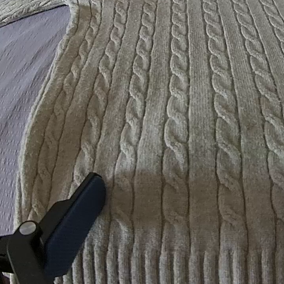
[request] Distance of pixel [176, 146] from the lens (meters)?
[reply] 0.111 m, roughly.
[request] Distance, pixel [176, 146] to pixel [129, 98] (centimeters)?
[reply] Straight line: 3.9 cm.
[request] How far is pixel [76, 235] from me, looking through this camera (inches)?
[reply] 3.4 in from the camera.
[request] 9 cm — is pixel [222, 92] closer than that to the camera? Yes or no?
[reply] No.
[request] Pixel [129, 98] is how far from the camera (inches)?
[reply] It's about 5.2 in away.
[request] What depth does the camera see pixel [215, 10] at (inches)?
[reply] Close to 6.3 in.
